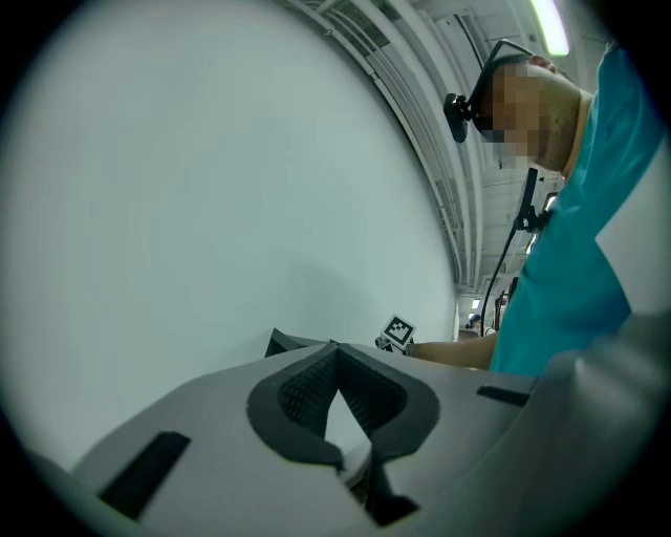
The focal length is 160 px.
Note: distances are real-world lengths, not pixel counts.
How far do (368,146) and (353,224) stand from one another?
427 millimetres

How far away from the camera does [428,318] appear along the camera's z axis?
3.937 ft

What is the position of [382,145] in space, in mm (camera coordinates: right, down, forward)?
(245, -650, 696)

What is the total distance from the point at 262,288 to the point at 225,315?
3.27 inches

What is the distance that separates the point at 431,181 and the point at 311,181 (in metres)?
1.290

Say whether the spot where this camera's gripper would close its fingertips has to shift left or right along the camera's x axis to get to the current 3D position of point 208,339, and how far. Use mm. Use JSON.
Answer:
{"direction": "left", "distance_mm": 224}

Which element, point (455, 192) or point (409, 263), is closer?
point (409, 263)

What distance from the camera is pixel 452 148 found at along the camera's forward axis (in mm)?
848

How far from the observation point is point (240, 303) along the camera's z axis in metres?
0.259

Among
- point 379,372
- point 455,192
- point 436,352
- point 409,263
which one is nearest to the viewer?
point 379,372

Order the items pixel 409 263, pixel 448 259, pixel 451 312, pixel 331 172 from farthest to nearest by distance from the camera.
pixel 451 312 → pixel 448 259 → pixel 409 263 → pixel 331 172

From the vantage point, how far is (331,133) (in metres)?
0.438

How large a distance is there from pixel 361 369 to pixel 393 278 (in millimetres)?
670

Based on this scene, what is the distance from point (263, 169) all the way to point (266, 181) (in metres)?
0.030

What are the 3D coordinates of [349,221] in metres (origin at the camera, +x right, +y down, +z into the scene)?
(0.044, -0.146, 0.486)

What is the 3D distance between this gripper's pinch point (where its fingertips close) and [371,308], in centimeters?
48.0

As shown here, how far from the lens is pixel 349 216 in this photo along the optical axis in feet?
1.598

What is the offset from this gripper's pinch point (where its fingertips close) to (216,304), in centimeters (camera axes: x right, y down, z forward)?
(-21.1, 0.9, 11.9)

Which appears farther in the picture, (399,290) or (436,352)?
(399,290)

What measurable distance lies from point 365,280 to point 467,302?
16.814 ft

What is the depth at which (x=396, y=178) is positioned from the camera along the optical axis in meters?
0.791

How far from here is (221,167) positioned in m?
0.229

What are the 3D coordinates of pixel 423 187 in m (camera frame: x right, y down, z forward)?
(0.767, -0.712, 1.201)

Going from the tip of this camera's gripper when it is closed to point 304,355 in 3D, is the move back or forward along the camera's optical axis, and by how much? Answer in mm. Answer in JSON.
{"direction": "back", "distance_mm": 22}

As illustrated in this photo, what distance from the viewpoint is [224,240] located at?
24.2 centimetres

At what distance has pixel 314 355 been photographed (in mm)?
89
